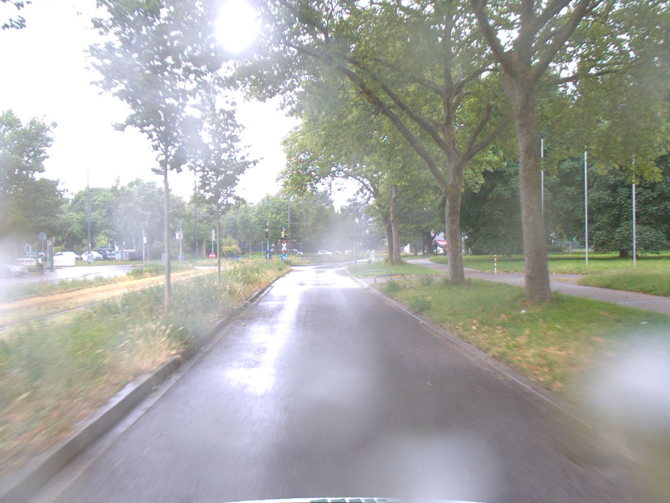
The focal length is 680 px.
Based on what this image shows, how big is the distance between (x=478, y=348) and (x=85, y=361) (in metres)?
5.85

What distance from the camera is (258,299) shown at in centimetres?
2102

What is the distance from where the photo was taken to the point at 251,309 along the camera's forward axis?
1711cm

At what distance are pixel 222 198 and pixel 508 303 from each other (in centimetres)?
929

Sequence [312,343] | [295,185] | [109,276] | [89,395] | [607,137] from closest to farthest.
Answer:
[89,395]
[312,343]
[607,137]
[109,276]
[295,185]

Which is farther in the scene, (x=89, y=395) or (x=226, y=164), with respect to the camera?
(x=226, y=164)

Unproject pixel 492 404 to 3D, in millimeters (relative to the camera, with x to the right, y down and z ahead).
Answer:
(1607, 1481, 6911)

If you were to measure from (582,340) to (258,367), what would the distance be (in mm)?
4820

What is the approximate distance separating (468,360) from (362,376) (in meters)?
2.01

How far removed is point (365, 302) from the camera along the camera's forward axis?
20.0 metres

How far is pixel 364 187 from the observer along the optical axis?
173 feet

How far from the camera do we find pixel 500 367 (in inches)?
356

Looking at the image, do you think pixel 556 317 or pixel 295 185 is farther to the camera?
pixel 295 185

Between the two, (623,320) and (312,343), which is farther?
(623,320)

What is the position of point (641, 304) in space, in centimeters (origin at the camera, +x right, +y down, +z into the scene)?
(722, 118, 1601)

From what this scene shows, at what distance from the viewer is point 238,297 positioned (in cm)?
1685

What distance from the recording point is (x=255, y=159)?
68.7ft

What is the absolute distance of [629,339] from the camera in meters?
9.95

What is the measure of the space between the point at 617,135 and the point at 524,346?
13799 millimetres

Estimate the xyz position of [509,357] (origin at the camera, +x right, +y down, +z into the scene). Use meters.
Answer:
(2.41, 1.39, 9.34)

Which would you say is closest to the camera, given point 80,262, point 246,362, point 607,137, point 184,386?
point 184,386

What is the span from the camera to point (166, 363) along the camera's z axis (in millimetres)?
8436

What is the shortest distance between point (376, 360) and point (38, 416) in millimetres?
5081
